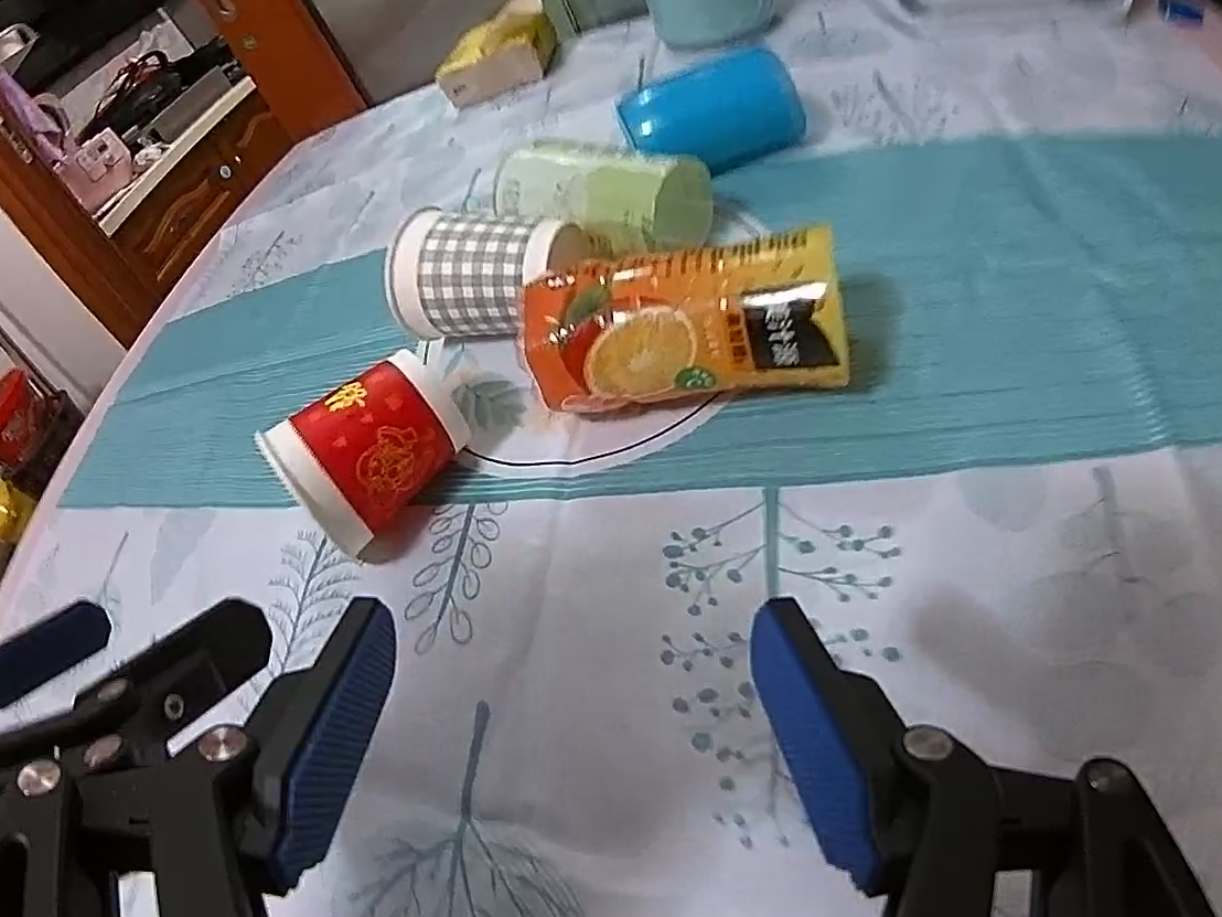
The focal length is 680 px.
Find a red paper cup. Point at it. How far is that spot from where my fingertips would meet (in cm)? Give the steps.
Where the fingertips would meet: at (578, 617), depth ≈ 12.9 cm
Red paper cup: at (358, 450), depth ≈ 26.5 cm
Forward = object depth − fingertip depth = 26.5 − 12.9 = 13.6 cm
Right of the fingertips ≈ -8.8 cm
Down from the fingertips ≈ -2.9 cm
Total distance = √(forward² + right² + down²) = √(13.6² + (-8.8)² + (-2.9)²) = 16.5 cm
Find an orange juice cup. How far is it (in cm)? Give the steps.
Position in the image: (726, 316)
Edge pixels: (523, 352), (841, 305)
Size in the image = √((841 − 523)² + (352 − 305)²) = 321 px
Actual size ≈ 12.0 cm
Depth = focal length × actual size / size in the image = 680 × 12.0 / 321 = 25.4 cm
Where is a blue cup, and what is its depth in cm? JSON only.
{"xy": [726, 112], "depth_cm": 34.8}
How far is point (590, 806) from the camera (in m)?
0.193
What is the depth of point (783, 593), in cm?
21.5
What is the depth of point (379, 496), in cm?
27.2
